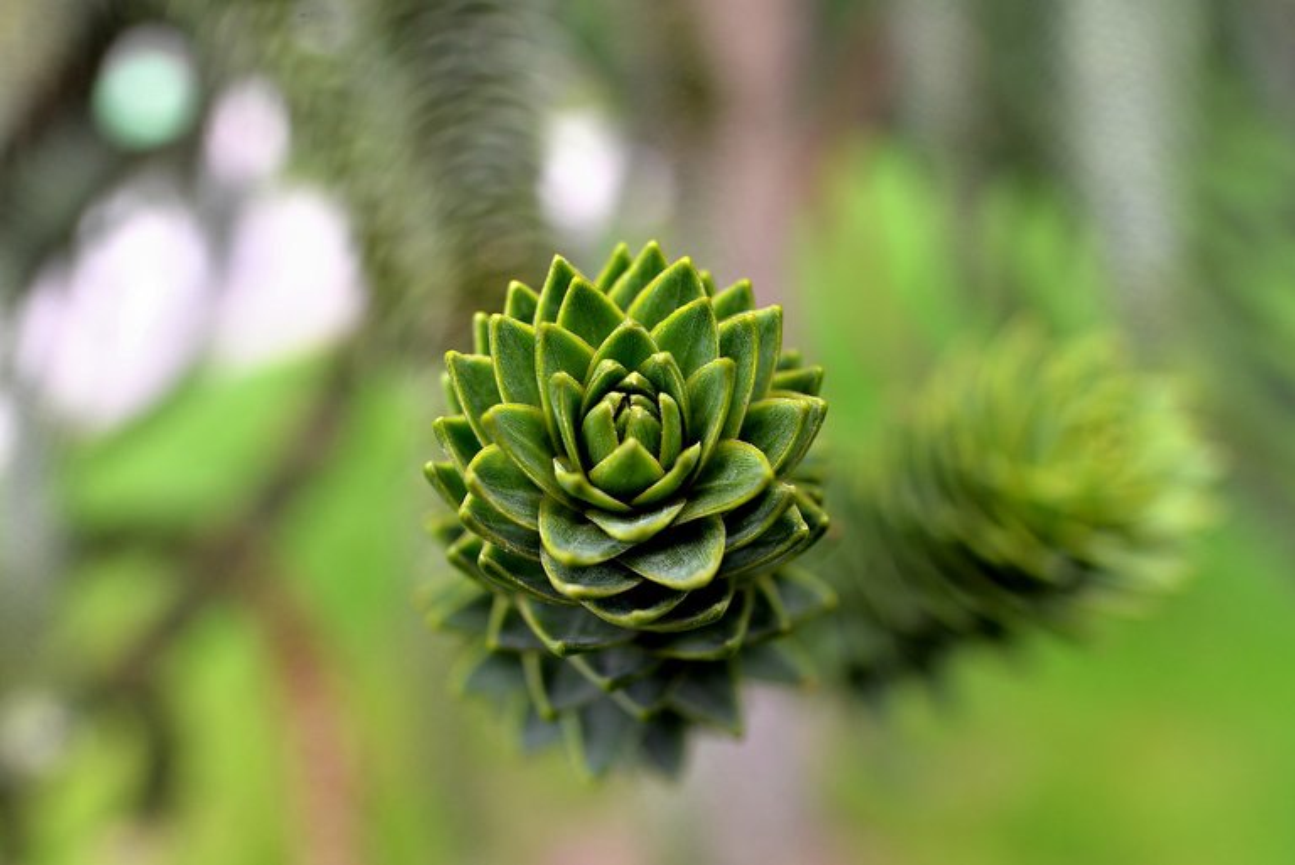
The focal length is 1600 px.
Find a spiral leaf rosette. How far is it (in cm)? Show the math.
Pixel: (629, 501)
Opposite edges: (614, 764), (650, 243)
Size in pixels = sqrt((650 - 614)^2 + (764 - 243)^2) = 522 px
True size ≈ 9.2 cm
Depth = focal length * true size / size in pixels = 1600 * 9.2 / 522 = 28.2 cm
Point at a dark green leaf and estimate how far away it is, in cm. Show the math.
Pixel: (742, 366)
Opposite edges: (734, 437), (744, 314)
Size in pixels = sqrt((744 - 734)^2 + (437 - 314)^2) = 123 px
True size ≈ 2.1 cm
Depth = focal length * true size / size in pixels = 1600 * 2.1 / 123 = 27.3 cm
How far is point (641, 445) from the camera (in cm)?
27.4
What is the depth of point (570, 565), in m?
0.277
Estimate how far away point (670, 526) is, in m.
0.285
